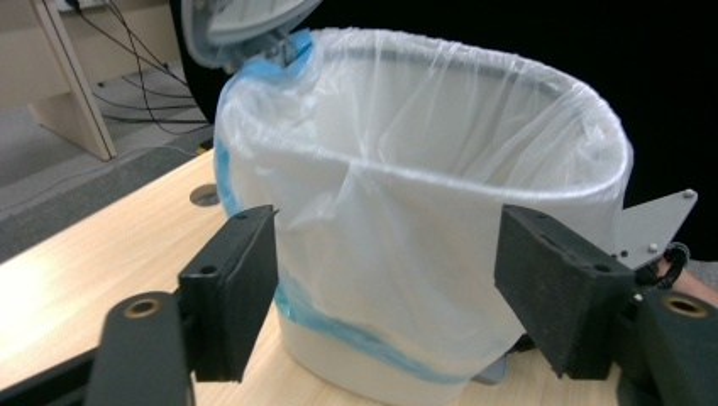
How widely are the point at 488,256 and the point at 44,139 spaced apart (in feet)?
7.101

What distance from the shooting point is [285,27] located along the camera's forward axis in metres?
0.246

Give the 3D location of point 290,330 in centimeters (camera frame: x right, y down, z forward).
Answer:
(-5.6, 10.4, 30.0)

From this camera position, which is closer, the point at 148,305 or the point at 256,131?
the point at 148,305

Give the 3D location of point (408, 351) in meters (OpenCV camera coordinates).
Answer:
(0.030, 0.089, 0.221)

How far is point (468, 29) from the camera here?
0.810 m

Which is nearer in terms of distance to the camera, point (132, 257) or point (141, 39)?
point (132, 257)

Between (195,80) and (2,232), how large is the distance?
2.765ft

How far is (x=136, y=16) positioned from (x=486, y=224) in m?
1.736

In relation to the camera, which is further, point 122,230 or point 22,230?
point 22,230

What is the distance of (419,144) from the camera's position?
1.052ft

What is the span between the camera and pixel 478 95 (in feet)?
0.957

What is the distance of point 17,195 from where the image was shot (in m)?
1.398

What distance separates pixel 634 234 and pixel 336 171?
0.245 metres

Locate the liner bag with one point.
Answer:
(424,170)

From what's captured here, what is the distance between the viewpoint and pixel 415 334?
20.0cm

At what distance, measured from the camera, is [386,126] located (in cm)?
31.8

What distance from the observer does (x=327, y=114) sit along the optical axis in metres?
0.294
